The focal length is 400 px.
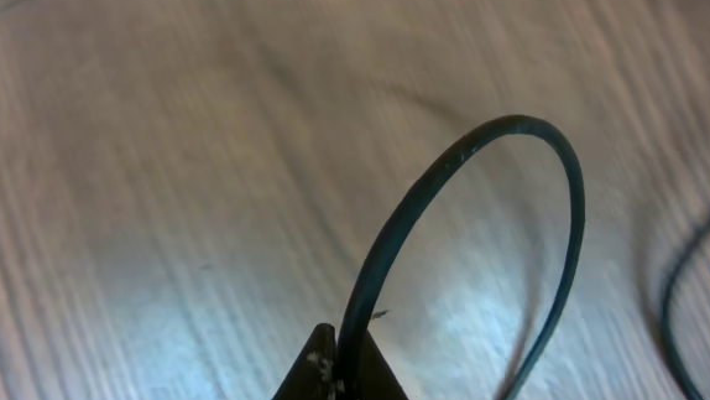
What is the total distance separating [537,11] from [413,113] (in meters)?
0.071

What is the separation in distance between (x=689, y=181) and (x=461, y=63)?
11.0cm

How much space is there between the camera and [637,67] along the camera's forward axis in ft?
0.578

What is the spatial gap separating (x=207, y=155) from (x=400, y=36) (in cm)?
10.4

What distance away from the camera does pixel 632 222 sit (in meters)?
0.175

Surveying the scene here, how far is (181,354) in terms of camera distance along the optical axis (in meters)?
0.184

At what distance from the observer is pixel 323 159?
0.183m

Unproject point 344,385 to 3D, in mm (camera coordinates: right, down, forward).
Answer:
(-2, 35, 76)

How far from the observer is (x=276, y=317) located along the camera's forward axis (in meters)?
0.182

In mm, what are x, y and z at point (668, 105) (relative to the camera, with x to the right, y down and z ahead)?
(135, -41, 175)

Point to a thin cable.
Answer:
(495, 135)

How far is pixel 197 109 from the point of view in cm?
18.7

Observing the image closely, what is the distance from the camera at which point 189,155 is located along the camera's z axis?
0.614 ft

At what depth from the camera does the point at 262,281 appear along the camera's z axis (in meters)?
0.183

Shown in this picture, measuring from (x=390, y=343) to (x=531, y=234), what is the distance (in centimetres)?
7.9
